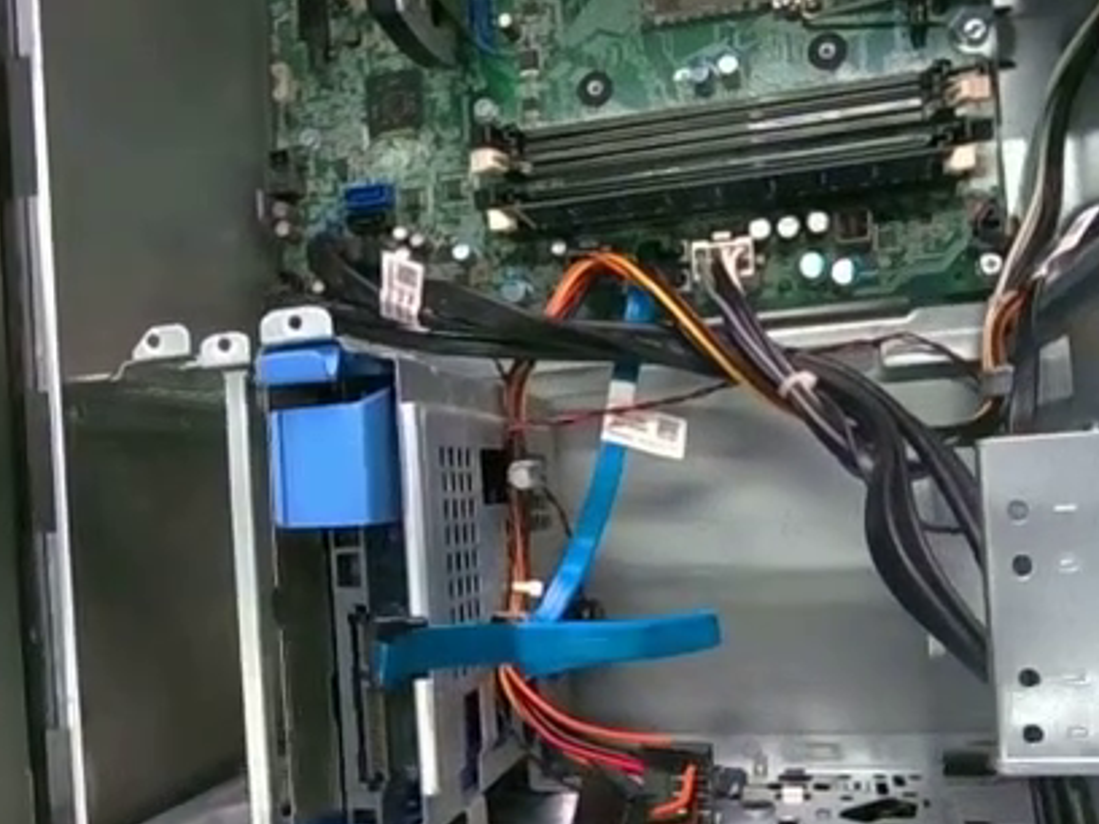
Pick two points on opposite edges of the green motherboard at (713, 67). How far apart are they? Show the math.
True span ≈ 24.1 cm
Endpoints: (273, 67), (987, 67)
Span in pixels = 987 − 273 = 714 px
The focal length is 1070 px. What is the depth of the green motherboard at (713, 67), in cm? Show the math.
Distance = focal length × true span / span in pixels = 1070 × 24.1 / 714 = 36.1 cm
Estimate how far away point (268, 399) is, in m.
0.244
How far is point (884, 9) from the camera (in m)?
0.333
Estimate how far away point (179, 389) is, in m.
0.273
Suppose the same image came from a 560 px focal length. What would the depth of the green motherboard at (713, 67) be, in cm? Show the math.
Distance = focal length × true span / span in pixels = 560 × 24.1 / 714 = 18.9 cm
